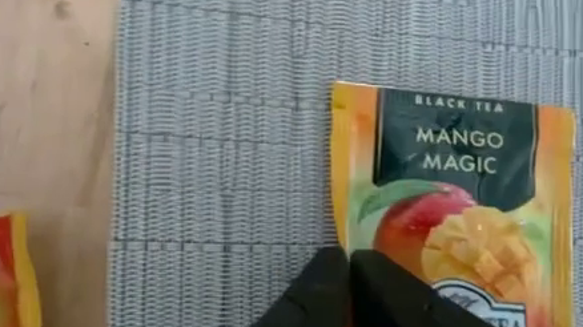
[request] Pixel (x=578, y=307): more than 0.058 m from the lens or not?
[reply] Yep
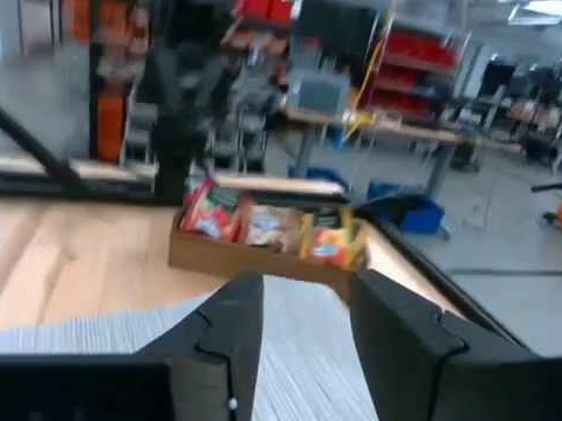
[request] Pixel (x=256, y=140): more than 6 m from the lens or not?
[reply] Nope
